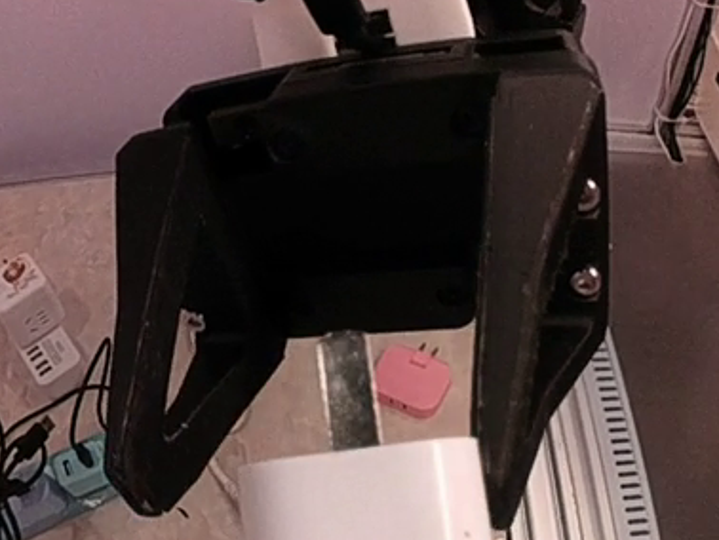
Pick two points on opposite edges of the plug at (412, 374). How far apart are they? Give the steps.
Actual size ≈ 6.2 cm
Edge pixels: (412, 348), (412, 415)
Size in pixels = 415 - 348 = 67 px
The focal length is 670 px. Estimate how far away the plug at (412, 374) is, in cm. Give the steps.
Distance = focal length × actual size / size in pixels = 670 × 6.2 / 67 = 62.0 cm
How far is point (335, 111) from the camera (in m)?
0.129
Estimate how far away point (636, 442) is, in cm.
57.0
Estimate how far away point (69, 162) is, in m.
0.834
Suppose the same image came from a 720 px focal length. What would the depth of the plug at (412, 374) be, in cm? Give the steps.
Distance = focal length × actual size / size in pixels = 720 × 6.2 / 67 = 66.6 cm
